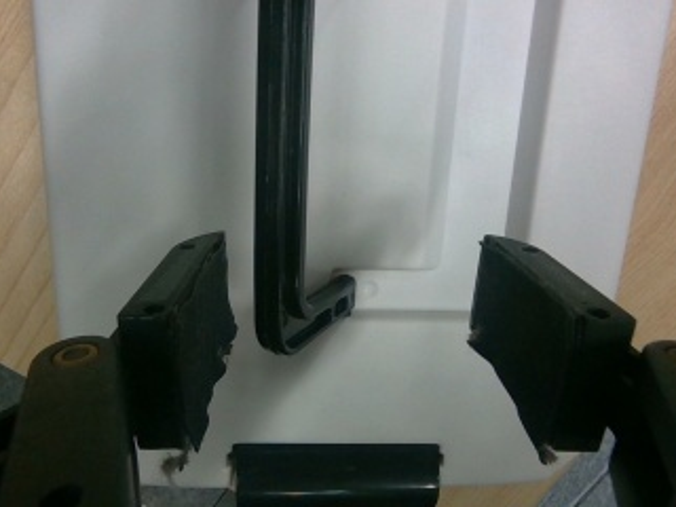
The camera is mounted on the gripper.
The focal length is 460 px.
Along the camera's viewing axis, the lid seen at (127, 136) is 132 millimetres out.
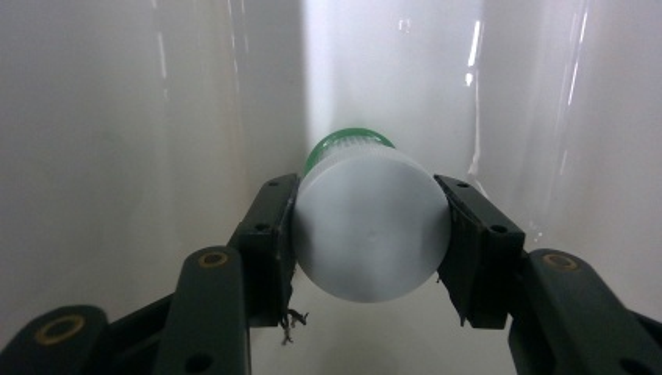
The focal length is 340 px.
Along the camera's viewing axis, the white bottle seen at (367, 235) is 85 millimetres out.
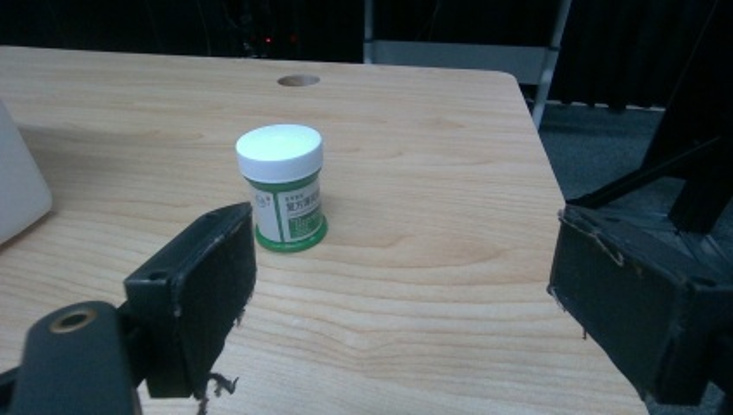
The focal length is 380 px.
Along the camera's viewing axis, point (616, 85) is 1826 millimetres out.
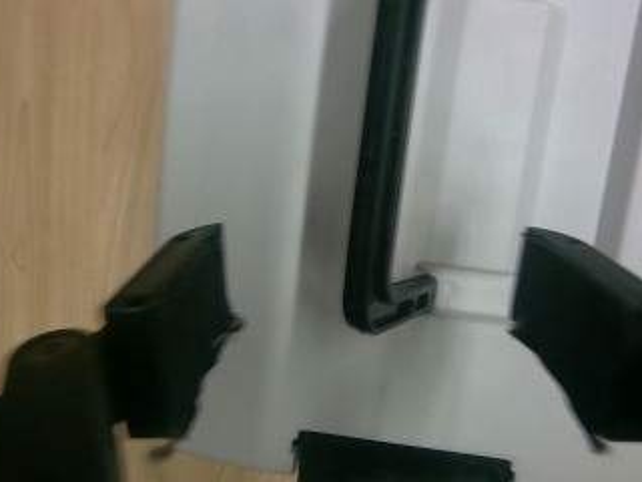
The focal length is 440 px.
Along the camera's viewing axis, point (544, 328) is 90 millimetres out.
